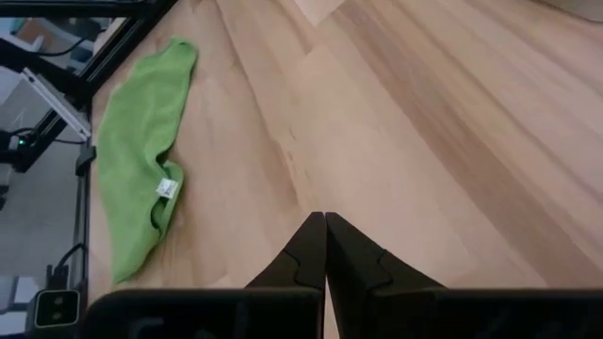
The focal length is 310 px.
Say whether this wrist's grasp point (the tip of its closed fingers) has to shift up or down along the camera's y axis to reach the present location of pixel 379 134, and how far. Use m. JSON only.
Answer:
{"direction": "up", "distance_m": 0.047}

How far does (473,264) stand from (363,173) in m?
0.10

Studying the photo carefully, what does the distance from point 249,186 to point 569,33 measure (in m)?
0.27

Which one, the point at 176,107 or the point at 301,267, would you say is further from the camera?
the point at 176,107

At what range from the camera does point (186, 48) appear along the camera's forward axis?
442 millimetres

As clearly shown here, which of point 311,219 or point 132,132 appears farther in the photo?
point 132,132

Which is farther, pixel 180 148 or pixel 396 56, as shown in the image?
pixel 180 148

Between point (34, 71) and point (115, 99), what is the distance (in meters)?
0.22

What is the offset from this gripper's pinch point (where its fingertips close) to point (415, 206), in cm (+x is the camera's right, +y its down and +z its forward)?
(7.0, 0.7, 10.3)

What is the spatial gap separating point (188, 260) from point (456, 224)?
9.92 inches

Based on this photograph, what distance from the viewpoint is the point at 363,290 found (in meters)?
0.07

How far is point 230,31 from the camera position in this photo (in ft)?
1.35

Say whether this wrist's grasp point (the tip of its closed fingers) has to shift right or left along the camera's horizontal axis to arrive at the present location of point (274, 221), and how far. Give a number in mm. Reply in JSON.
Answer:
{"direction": "left", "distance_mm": 32}

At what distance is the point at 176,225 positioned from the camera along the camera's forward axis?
343 millimetres

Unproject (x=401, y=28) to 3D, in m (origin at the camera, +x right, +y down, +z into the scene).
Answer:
(0.089, -0.123, 0.265)

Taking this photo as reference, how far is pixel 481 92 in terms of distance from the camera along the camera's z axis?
21.3 centimetres

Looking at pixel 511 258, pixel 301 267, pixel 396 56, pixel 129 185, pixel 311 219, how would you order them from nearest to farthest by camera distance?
pixel 301 267 → pixel 311 219 → pixel 511 258 → pixel 396 56 → pixel 129 185

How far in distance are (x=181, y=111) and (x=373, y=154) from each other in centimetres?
28.1

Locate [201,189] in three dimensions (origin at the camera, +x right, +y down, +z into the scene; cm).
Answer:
(-10.8, 2.1, 33.9)

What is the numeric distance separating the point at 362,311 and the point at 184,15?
56.2 centimetres

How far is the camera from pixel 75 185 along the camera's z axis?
52.4cm

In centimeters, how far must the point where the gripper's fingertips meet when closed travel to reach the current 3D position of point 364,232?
12.6

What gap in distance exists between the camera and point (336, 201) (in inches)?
9.69

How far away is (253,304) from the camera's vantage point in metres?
0.04

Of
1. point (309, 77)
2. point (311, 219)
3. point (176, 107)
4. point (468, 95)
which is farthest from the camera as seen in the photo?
point (176, 107)

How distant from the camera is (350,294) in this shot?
0.07 m

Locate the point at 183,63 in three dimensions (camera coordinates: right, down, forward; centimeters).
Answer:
(-16.4, -15.1, 43.2)
